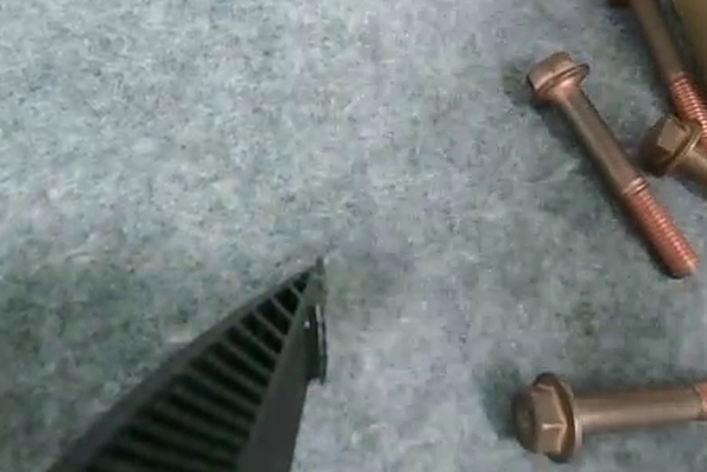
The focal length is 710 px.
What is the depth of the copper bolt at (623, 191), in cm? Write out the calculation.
Physical span ≈ 7.0 cm
Edge pixels: (546, 57), (672, 275)
Span in the image = √((672 − 546)² + (275 − 57)²) = 252 px
Depth = focal length × physical span ÷ span in the image = 710 × 7.0 ÷ 252 = 19.7 cm
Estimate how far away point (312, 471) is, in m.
0.156
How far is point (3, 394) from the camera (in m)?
0.152
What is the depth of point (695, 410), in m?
0.172
